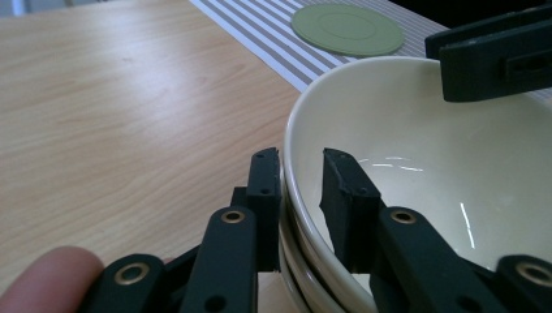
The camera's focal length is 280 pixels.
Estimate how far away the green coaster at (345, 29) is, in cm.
39.0
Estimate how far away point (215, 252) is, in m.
0.057
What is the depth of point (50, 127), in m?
0.242
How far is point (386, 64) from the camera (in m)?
0.120
